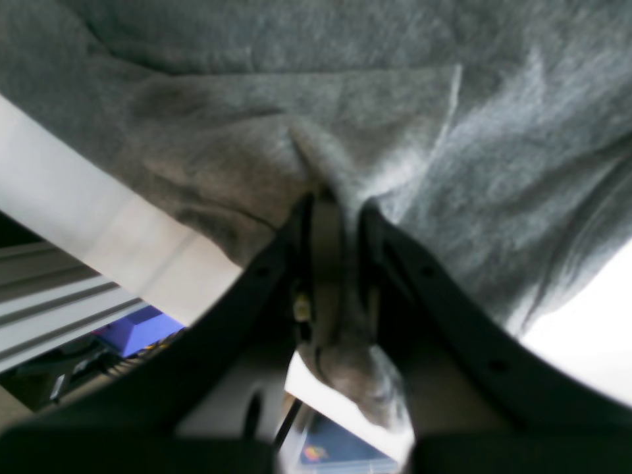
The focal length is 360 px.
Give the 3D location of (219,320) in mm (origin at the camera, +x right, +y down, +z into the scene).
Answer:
(-18, 15, 68)

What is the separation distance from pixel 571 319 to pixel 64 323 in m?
0.328

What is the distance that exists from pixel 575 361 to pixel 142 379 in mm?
201

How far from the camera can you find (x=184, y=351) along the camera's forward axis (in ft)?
0.199

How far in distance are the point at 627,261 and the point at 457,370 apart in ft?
0.519

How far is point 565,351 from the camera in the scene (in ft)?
0.564

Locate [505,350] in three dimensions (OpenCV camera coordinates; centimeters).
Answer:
(3.2, 1.9, 5.8)

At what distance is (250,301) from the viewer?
7.4cm

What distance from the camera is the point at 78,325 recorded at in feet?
0.956

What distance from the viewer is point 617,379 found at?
6.65 inches

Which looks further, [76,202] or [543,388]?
[76,202]

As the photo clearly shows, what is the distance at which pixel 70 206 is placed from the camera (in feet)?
0.708

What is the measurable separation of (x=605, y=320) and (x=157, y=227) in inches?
9.31

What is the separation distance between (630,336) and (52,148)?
12.55 inches

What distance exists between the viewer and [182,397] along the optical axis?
51mm

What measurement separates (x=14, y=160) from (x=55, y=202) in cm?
3.5

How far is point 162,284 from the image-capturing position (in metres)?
0.213

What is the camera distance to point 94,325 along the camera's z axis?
30.8cm

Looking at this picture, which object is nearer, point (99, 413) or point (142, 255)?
point (99, 413)

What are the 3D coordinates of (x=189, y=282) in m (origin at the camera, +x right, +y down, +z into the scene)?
(-0.071, 0.025, 0.211)
